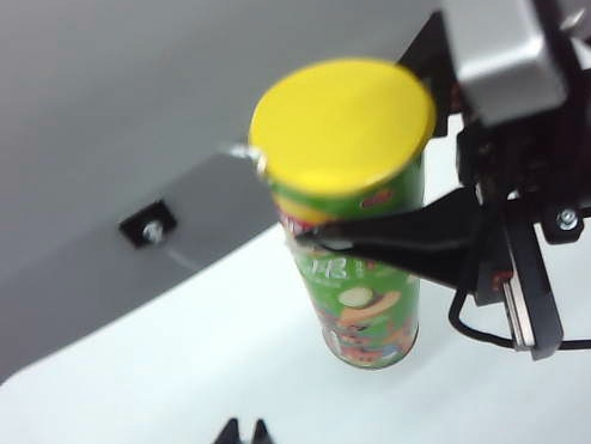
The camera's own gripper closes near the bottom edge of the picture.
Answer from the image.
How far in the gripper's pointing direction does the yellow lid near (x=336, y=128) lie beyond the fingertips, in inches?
5.6in.
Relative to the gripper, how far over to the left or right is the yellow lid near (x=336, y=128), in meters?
Right by 0.024m.
